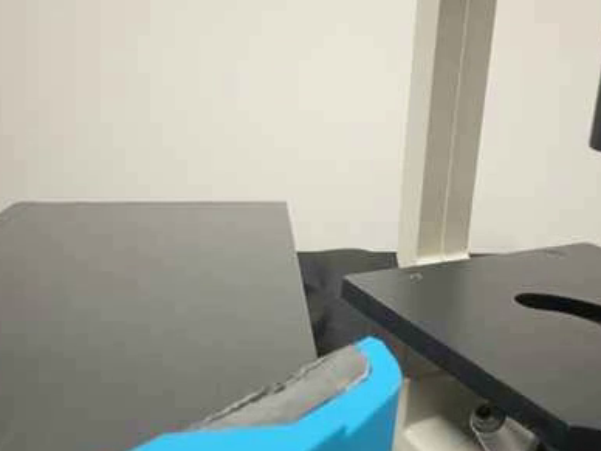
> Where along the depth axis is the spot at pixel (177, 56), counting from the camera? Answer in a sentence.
The spot at pixel (177, 56) sits 96.7 cm from the camera.
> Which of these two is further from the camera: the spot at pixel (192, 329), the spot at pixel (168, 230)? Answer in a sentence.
Depth comparison of the spot at pixel (192, 329) and the spot at pixel (168, 230): the farther is the spot at pixel (168, 230).
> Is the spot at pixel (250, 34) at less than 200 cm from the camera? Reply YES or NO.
YES
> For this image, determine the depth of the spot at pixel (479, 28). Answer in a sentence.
The spot at pixel (479, 28) sits 38.9 cm from the camera.
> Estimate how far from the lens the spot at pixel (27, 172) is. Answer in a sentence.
The distance between the lens and the spot at pixel (27, 172) is 99.7 cm.
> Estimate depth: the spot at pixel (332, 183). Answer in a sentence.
The z-distance from the camera to the spot at pixel (332, 183) is 103.4 cm.
